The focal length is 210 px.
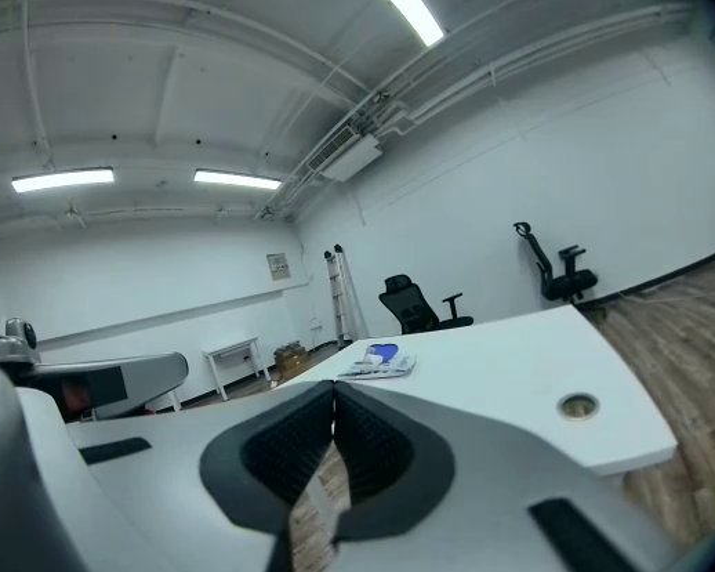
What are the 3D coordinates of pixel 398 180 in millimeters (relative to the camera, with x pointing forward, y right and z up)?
(2896, 622, 1549)

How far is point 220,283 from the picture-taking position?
3.079 meters

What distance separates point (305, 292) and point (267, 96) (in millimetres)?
3517

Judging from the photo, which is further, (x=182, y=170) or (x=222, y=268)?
(x=222, y=268)

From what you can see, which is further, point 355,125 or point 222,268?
point 222,268

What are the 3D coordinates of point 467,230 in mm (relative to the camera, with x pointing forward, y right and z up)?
(2471, 1387, 693)

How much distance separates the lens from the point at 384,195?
308.5 cm

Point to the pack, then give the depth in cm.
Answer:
(376, 361), 55.5 cm

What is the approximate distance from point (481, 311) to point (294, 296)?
10.912 ft

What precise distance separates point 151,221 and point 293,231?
2824 mm

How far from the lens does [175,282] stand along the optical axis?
100.13 inches

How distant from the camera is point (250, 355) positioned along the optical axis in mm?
3248

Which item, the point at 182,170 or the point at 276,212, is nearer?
the point at 182,170

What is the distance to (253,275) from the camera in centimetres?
356.6

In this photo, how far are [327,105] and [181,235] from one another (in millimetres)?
3010

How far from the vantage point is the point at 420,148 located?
2.595 meters

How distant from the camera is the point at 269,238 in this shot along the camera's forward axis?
13.118 feet

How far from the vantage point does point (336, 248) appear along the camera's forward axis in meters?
3.674
